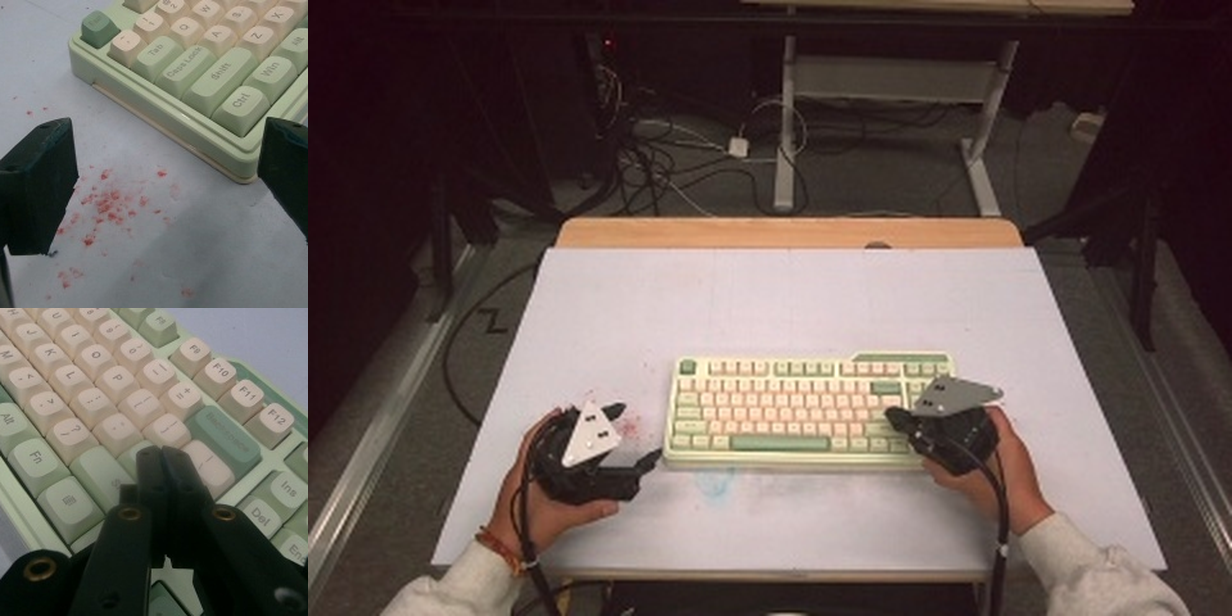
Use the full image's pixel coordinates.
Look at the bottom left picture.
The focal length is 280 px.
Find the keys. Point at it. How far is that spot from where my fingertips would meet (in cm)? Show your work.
Where the fingertips would meet: at (158, 478), depth ≈ 11.2 cm
Keys: at (90, 404), depth ≈ 13.0 cm
Forward = object depth - fingertip depth = 13.0 - 11.2 = 1.8 cm
Right of the fingertips ≈ -3.0 cm
Down from the fingertips ≈ -3.3 cm
Total distance = √(forward² + right² + down²) = √(1.8² + (-3.0)² + (-3.3)²) = 4.8 cm
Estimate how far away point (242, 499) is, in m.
0.124
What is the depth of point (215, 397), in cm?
14.7
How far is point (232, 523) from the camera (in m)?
0.067
